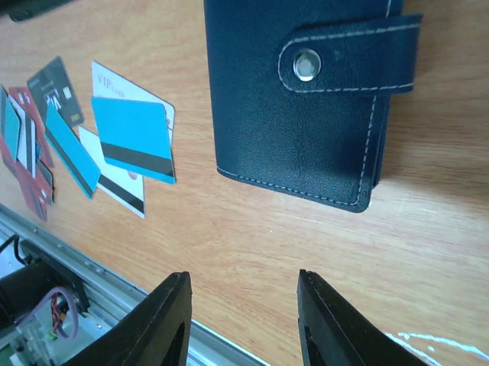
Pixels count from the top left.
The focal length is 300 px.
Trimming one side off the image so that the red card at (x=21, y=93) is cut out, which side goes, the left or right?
left

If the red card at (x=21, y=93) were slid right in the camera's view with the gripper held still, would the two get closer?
yes

